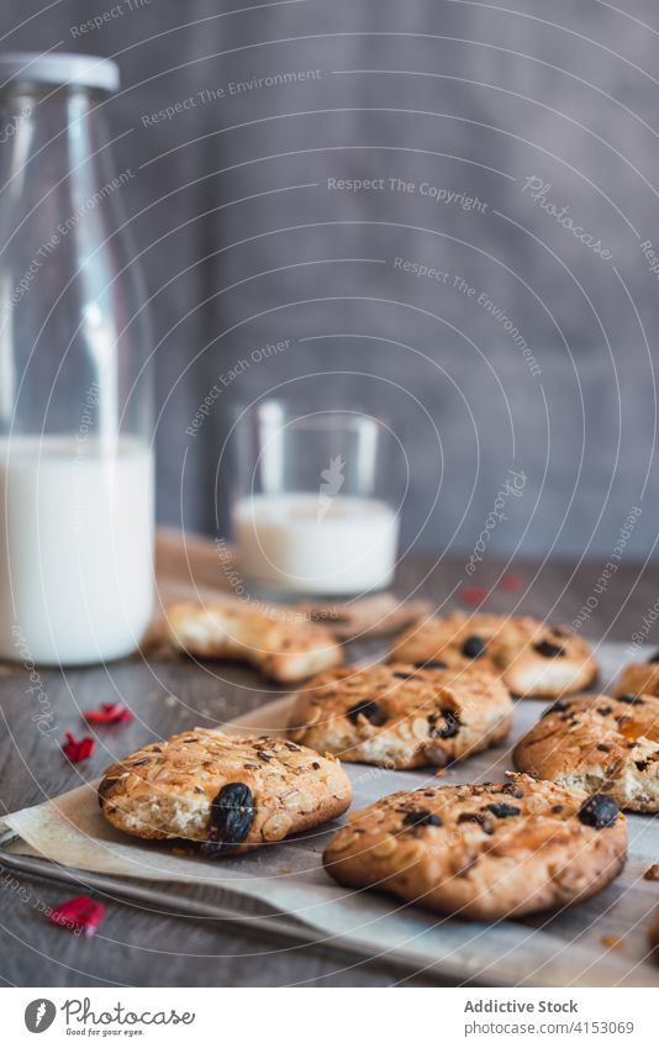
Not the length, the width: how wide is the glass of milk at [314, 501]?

Roughly 80 millimeters.

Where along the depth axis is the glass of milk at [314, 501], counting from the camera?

The camera is 842 millimeters from the glass of milk at [314, 501].

